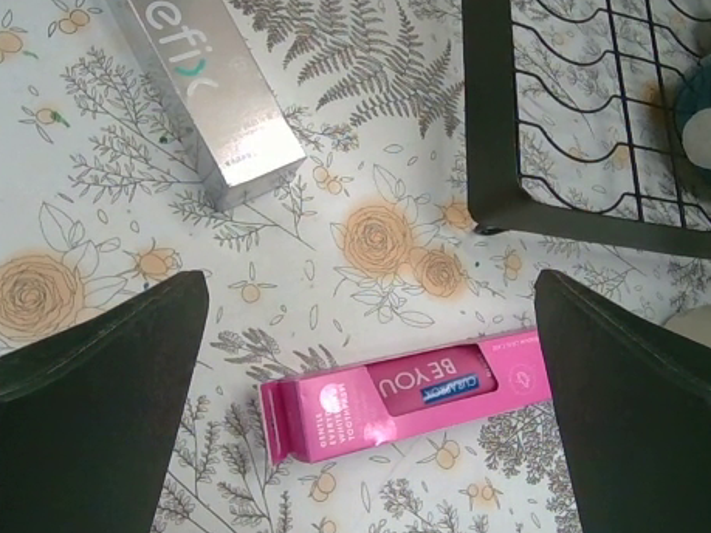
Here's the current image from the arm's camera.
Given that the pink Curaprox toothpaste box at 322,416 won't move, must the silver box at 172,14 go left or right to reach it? right
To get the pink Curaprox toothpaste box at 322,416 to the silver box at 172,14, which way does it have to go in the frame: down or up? up
